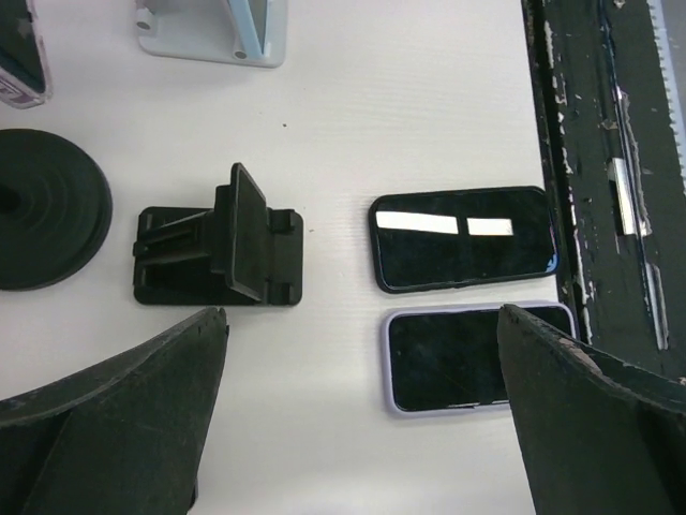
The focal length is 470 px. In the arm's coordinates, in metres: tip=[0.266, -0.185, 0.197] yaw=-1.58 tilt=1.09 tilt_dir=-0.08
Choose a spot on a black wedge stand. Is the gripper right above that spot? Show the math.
Black wedge stand: pixel (219, 256)
Spot straight below the gripper: (328, 337)
Offset right in the image: about -0.063 m
Offset up in the image: about 0.038 m
Image right, in the arm's axes = (cos(yaw), sin(yaw)) = (cos(-1.58), sin(-1.58)) = (-0.009, -1.000)
Image up, in the arm's axes = (-sin(yaw), cos(yaw)) = (1.000, -0.009)
Move = offset right * image right + offset up * image up = -0.063 * (-0.009, -1.000) + 0.038 * (1.000, -0.009) = (0.039, 0.063) m
Goal = tip + move = (0.266, -0.185) + (0.039, 0.063) = (0.305, -0.122) m
Length of the move = sqrt(0.039^2 + 0.063^2) = 0.074 m
Lined up (within 0.02 m)? 0.074 >= 0.02, so no
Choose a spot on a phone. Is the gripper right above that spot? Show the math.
Phone: pixel (441, 342)
Spot straight below the gripper: (328, 337)
Offset right in the image: about 0.081 m
Offset up in the image: about -0.004 m
Image right, in the arm's axes = (cos(yaw), sin(yaw)) = (cos(-1.58), sin(-1.58)) = (-0.009, -1.000)
Image up, in the arm's axes = (-sin(yaw), cos(yaw)) = (1.000, -0.009)
Move = offset right * image right + offset up * image up = 0.081 * (-0.009, -1.000) + (-0.004) * (1.000, -0.009) = (-0.005, -0.081) m
Goal = tip + move = (0.266, -0.185) + (-0.005, -0.081) = (0.261, -0.266) m
Length of the move = sqrt((-0.005)^2 + (-0.081)^2) = 0.081 m
Lined up (within 0.02 m)? 0.081 >= 0.02, so no
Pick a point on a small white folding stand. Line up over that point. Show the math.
Small white folding stand: pixel (204, 27)
Spot straight below the gripper: (328, 337)
Offset right in the image: about -0.098 m
Offset up in the image: about 0.233 m
Image right, in the arm's axes = (cos(yaw), sin(yaw)) = (cos(-1.58), sin(-1.58)) = (-0.009, -1.000)
Image up, in the arm's axes = (-sin(yaw), cos(yaw)) = (1.000, -0.009)
Move = offset right * image right + offset up * image up = -0.098 * (-0.009, -1.000) + 0.233 * (1.000, -0.009) = (0.234, 0.096) m
Goal = tip + move = (0.266, -0.185) + (0.234, 0.096) = (0.500, -0.089) m
Length of the move = sqrt(0.234^2 + 0.096^2) = 0.253 m
Lined up to begin with (within 0.02 m)? 0.253 >= 0.02, so no
